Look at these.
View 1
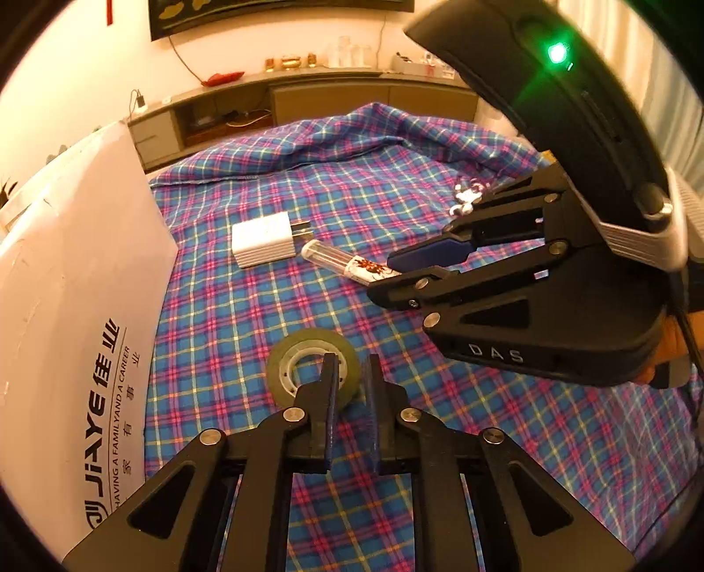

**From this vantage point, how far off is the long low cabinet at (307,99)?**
1021 millimetres.

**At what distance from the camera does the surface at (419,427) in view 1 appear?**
71 millimetres.

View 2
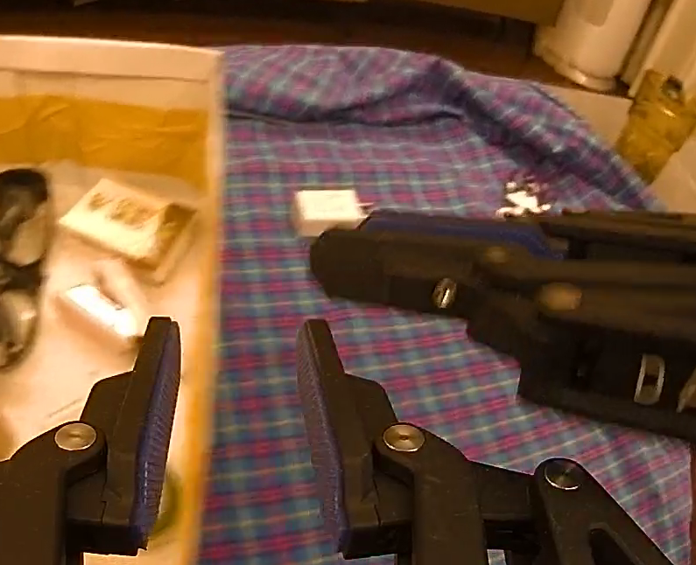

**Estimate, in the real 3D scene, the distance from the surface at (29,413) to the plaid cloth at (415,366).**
226 millimetres.

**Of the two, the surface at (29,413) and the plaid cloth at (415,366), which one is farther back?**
The plaid cloth at (415,366).

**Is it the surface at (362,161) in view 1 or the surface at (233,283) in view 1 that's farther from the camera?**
The surface at (362,161) in view 1.

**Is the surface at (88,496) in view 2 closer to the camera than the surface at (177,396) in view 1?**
Yep.

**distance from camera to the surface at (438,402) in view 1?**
128 millimetres.

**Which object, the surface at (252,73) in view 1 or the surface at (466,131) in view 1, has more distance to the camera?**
The surface at (252,73) in view 1.

